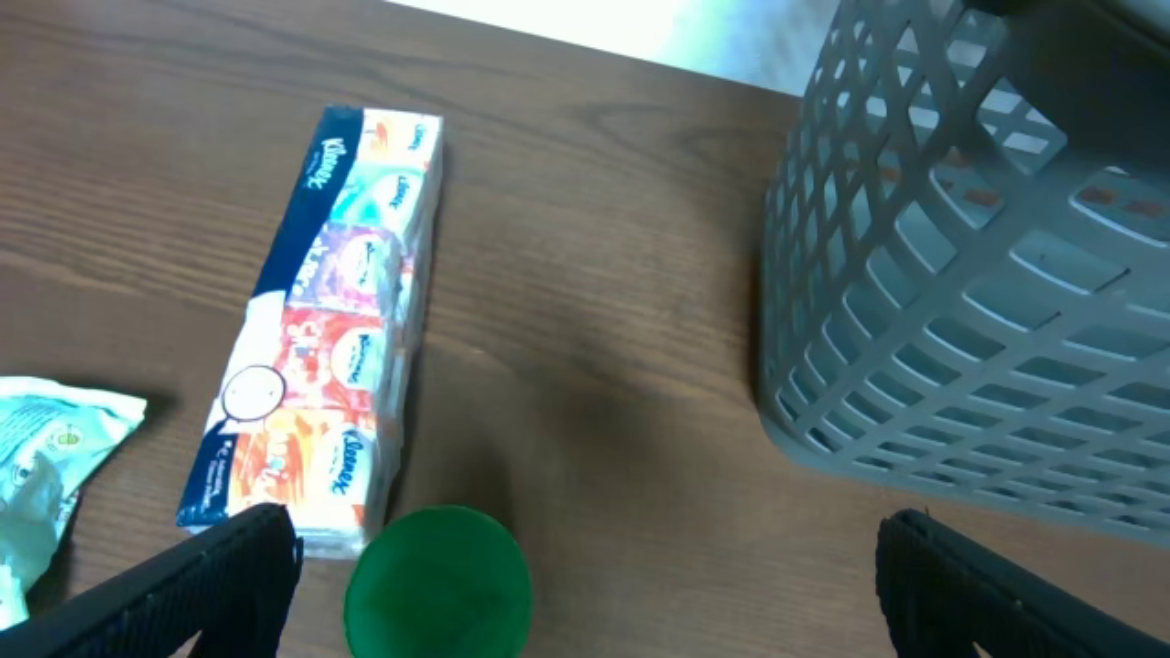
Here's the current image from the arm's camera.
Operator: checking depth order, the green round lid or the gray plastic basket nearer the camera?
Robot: the gray plastic basket
